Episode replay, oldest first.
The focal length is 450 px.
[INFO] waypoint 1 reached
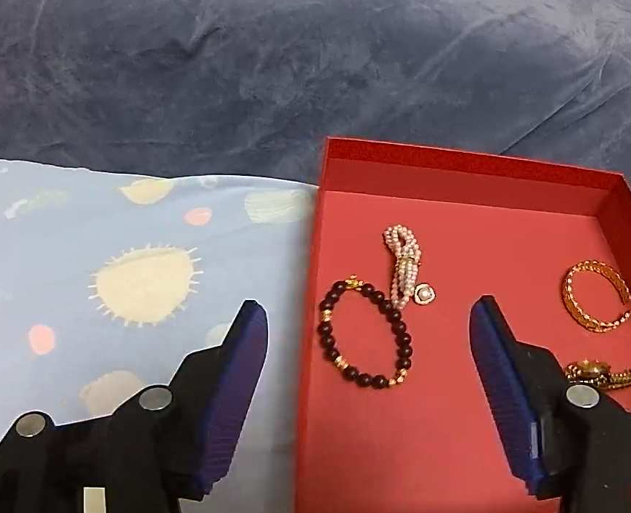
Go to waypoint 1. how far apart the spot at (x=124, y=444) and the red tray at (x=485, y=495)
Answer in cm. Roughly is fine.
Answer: 20
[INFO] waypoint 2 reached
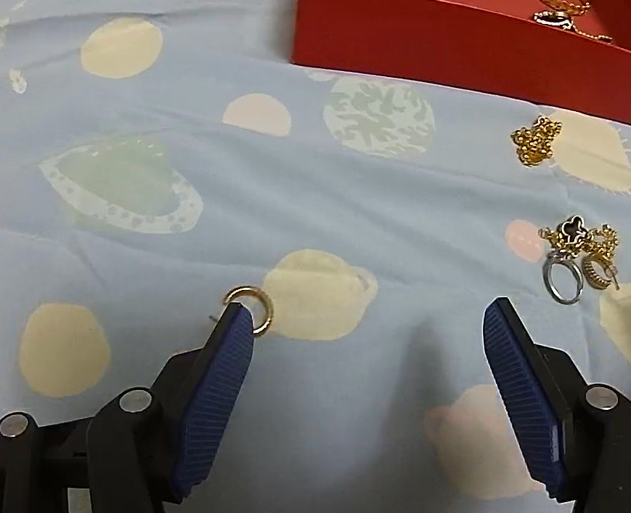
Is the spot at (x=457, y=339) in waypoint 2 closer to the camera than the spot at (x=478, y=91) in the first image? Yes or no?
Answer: Yes
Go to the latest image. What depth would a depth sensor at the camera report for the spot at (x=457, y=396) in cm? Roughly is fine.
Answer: 14
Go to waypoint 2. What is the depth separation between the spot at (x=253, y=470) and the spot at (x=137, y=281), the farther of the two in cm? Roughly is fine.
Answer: 2
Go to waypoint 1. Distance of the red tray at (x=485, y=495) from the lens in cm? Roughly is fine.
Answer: 20
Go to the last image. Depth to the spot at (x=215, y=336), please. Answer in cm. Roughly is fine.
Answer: 10
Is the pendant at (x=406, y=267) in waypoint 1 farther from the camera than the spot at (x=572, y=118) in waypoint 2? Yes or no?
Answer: Yes
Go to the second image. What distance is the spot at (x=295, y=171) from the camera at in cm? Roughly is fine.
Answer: 17
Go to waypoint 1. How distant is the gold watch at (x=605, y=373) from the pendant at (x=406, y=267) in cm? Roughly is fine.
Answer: 14
